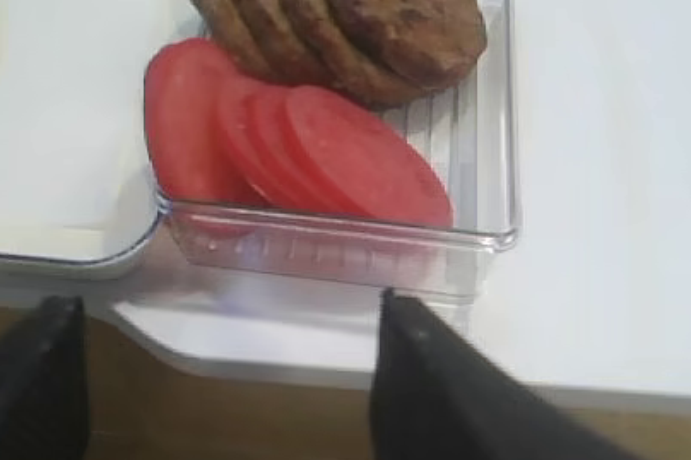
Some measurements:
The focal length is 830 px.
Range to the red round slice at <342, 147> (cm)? 33.1
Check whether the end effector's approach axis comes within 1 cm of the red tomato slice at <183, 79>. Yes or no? No.
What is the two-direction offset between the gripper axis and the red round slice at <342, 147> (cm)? right 4.6; down 4.0
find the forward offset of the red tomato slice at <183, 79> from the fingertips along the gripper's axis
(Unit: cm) 21.1
